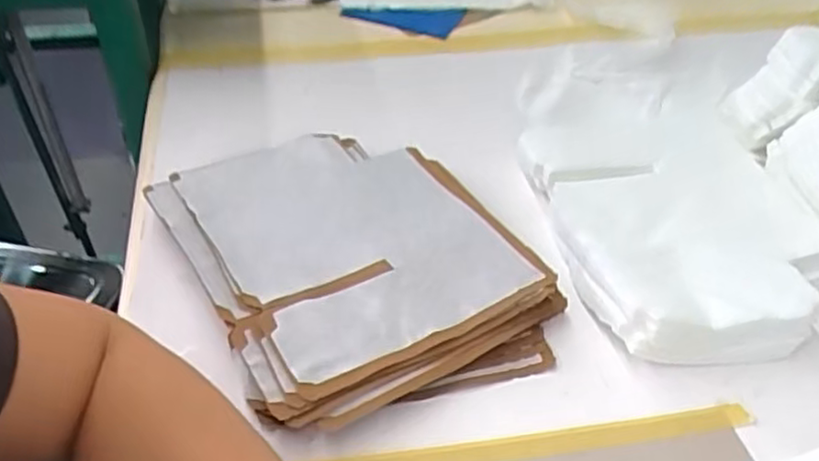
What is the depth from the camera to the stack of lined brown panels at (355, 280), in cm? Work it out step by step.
Edges: (247, 403), (538, 256)
Actual span across the view: about 23.6 cm
Apparent span = sqrt((538 - 247)^2 + (403 - 256)^2) = 326 px
Focal length: about 680 px
Distance from the camera = focal length * actual span / apparent span = 680 * 23.6 / 326 = 49.2 cm
